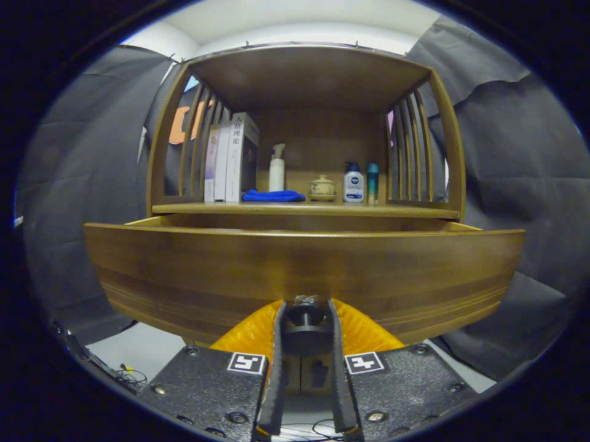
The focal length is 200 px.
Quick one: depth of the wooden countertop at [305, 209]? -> 25.9 centimeters.
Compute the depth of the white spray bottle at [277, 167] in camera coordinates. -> 56.3 centimeters.
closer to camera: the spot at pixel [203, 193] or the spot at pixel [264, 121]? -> The spot at pixel [203, 193].
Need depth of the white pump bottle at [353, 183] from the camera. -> 55.5 centimeters.
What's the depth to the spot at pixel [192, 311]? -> 15.2 centimeters.
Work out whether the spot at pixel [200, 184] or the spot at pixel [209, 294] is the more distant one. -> The spot at pixel [200, 184].
